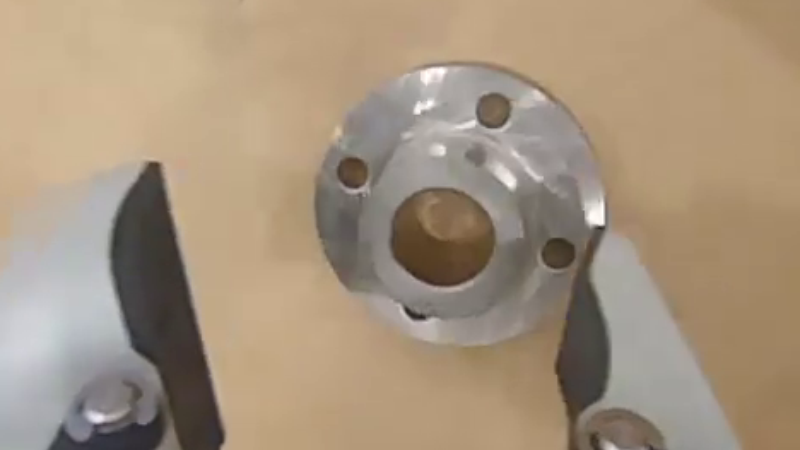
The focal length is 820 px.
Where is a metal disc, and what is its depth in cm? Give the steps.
Location: (455, 190)
Opposite edges: (395, 325), (522, 77)
Apparent size = √((522 - 395)² + (325 - 77)²) = 279 px
Physical size ≈ 5.3 cm
Depth = focal length · physical size / apparent size = 820 · 5.3 / 279 = 15.6 cm
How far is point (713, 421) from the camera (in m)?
0.097
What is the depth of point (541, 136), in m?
0.144
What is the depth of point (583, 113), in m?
0.143
